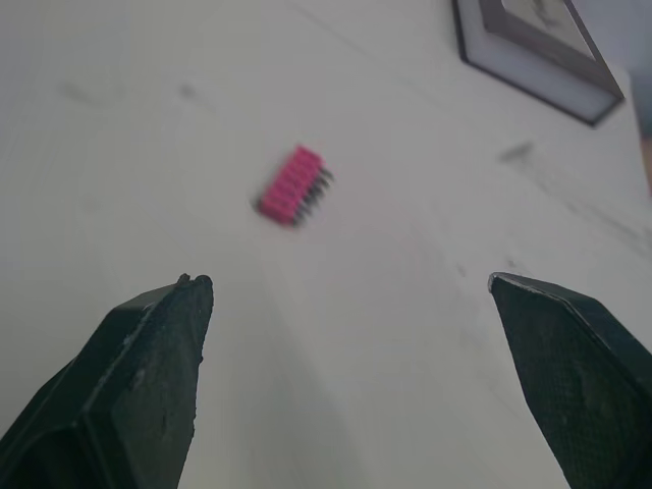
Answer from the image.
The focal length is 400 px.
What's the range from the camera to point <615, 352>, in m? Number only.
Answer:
0.061
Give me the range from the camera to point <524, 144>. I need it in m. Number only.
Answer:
0.323
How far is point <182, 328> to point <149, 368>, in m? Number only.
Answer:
0.017
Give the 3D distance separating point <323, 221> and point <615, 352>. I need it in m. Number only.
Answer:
0.139
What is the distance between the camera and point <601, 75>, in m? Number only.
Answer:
0.410
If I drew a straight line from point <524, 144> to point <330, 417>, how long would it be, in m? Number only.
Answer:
0.279
